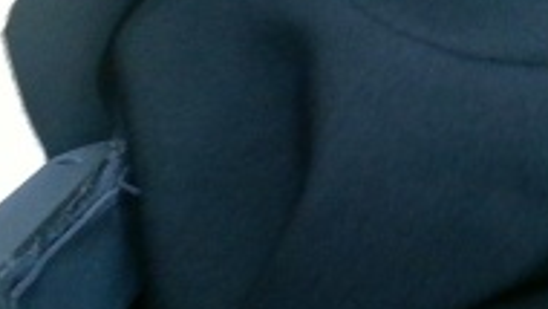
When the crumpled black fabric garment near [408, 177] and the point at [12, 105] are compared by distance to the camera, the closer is the crumpled black fabric garment near [408, 177].
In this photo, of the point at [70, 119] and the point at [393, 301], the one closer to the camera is the point at [393, 301].
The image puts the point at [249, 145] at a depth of 92 mm.
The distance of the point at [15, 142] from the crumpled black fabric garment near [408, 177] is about 67 mm.
